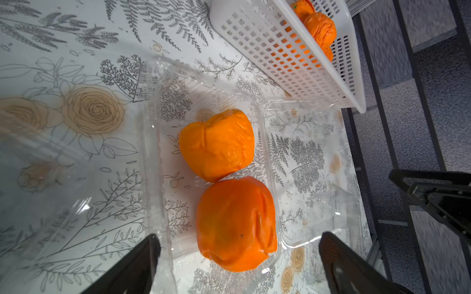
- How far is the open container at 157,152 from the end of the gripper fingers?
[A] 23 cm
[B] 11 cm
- [B] 11 cm
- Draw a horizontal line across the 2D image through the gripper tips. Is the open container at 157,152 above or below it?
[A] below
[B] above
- [B] above
